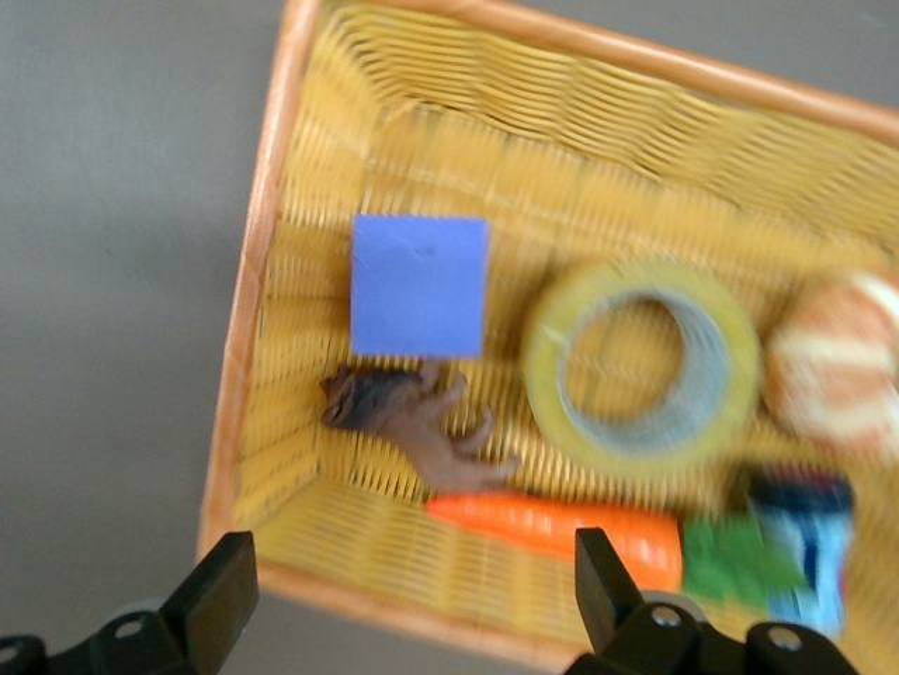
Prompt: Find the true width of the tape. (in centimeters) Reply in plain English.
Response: It measures about 11.1cm.

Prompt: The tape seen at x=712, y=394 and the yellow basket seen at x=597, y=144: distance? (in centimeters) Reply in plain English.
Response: It's about 13.8cm.

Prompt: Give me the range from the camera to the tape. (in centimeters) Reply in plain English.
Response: It's 26.6cm away.

